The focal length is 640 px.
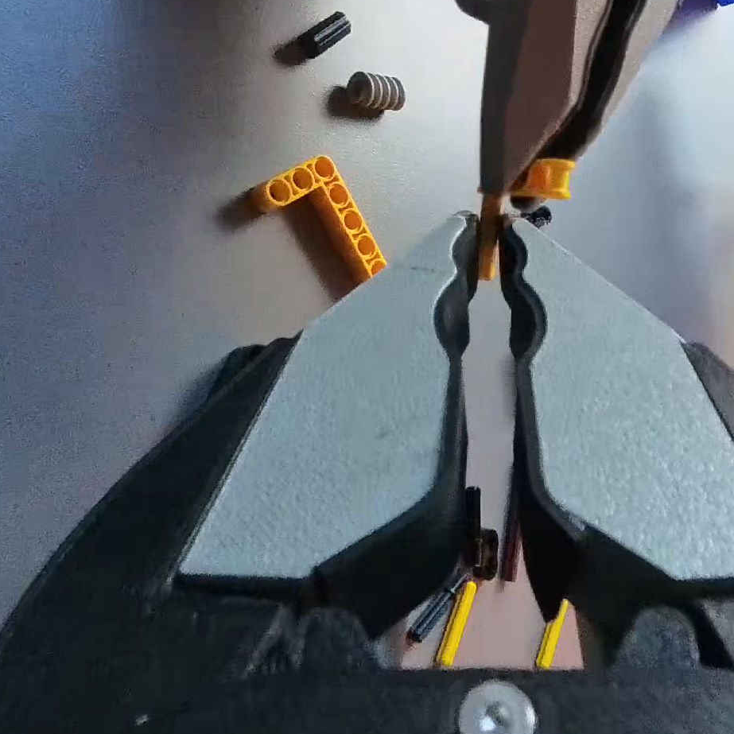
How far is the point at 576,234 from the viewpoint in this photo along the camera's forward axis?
260mm

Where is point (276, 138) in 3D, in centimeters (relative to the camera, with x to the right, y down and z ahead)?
(-2.2, -6.2, 17.3)

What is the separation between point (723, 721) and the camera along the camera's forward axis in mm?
49

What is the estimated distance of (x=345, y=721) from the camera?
55 millimetres

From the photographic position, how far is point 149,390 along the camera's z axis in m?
0.154

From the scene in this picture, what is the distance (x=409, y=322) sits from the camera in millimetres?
100

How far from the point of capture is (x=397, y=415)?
85 millimetres

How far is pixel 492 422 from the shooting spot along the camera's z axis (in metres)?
0.221

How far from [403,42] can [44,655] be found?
19.4cm

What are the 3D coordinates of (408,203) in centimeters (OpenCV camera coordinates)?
(1.5, -5.3, 20.1)

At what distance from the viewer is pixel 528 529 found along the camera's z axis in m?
0.079

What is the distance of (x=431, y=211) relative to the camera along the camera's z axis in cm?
20.7

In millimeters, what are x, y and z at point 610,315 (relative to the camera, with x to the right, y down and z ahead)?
(39, -8, 96)

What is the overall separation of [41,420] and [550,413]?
0.340ft
